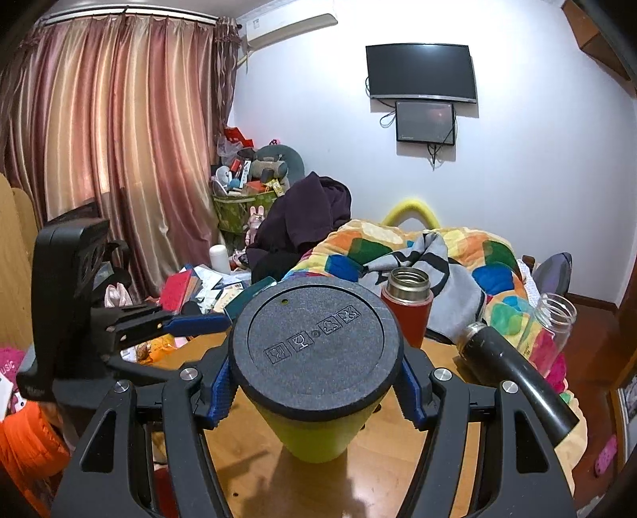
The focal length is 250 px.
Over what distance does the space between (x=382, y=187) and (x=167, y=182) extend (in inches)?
63.80

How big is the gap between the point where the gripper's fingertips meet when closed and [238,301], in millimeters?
256

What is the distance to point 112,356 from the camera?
0.351 feet

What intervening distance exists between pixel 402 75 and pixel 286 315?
1.813 m

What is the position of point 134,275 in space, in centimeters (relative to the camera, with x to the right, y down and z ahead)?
(-132.2, 7.9, 148.3)

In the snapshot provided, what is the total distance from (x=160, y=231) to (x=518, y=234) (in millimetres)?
2600

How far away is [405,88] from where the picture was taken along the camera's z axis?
4.102 feet

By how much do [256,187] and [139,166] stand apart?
0.934 meters

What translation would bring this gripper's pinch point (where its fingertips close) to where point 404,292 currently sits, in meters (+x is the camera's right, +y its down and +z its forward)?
(0.095, -0.008, 0.113)

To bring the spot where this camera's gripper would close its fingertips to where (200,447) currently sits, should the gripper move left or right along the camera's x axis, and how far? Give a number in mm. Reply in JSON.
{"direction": "left", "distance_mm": 30}

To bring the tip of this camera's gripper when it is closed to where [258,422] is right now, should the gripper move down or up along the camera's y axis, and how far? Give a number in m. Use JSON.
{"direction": "down", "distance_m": 0.133}

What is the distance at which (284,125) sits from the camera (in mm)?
1857

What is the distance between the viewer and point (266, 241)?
3.662 feet

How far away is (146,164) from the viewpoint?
1384 millimetres

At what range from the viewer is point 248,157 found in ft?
6.449

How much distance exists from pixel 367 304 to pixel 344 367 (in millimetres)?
30

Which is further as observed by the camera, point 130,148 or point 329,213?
point 130,148

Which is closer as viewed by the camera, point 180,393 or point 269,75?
point 180,393

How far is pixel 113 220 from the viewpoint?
1.273m

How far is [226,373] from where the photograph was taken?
8.1cm

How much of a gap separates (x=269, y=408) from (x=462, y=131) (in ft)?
5.915

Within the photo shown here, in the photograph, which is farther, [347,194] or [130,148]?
[130,148]

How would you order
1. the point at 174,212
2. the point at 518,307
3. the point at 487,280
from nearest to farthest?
the point at 518,307 → the point at 487,280 → the point at 174,212

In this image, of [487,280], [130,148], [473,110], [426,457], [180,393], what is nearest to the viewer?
[426,457]

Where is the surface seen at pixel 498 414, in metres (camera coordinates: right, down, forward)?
(0.061, 0.049, 0.052)

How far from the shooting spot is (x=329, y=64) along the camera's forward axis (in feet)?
4.744

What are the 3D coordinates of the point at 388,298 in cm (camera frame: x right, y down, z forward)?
(8.2, 3.7, 25.5)
